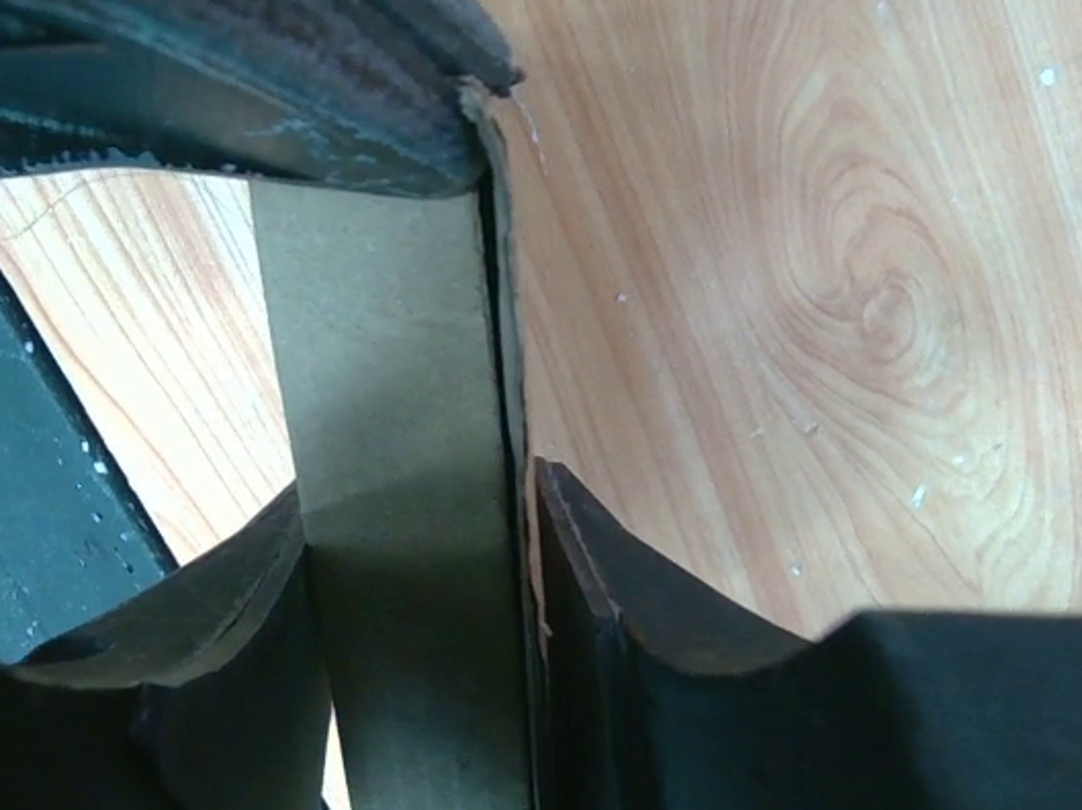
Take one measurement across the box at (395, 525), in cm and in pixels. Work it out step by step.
Real span ≈ 2.5 cm
Edge pixels: (306, 536), (520, 512)
Apparent span = √((520 − 306)² + (536 − 512)²) = 215 px
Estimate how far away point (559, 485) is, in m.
0.127
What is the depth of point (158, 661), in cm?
6.8
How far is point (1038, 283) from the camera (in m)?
0.161
